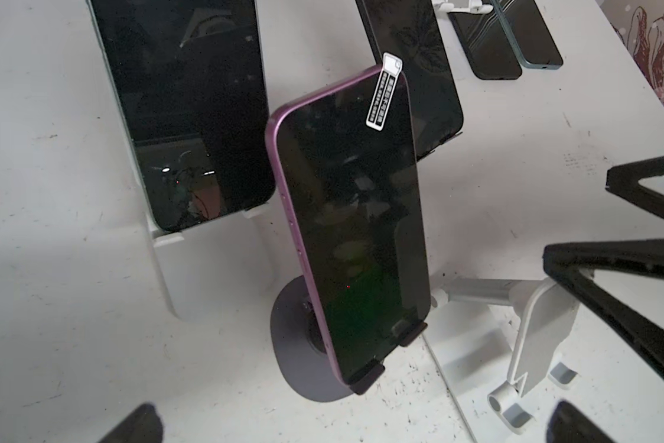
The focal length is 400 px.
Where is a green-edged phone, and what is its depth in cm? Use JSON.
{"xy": [167, 55], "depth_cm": 18.3}
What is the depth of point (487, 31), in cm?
49.3
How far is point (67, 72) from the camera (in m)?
0.295
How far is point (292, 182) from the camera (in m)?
0.155
